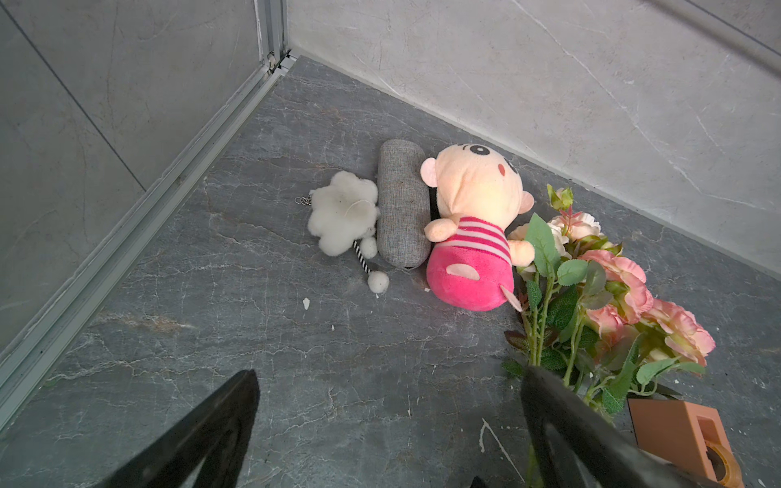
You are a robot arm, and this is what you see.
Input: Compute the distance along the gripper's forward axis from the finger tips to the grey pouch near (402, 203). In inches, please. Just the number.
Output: 8.8
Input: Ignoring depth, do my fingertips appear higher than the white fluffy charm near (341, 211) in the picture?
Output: no
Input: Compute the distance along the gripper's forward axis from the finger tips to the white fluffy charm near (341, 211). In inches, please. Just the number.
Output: 7.9
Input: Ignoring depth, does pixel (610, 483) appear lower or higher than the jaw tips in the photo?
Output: lower
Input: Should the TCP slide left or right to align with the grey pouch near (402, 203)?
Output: right
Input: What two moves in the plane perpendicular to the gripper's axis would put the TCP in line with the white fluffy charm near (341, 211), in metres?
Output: left by 0.049, down by 0.021
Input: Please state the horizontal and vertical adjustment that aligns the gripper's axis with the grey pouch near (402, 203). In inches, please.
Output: right by 0.5, down by 0.8
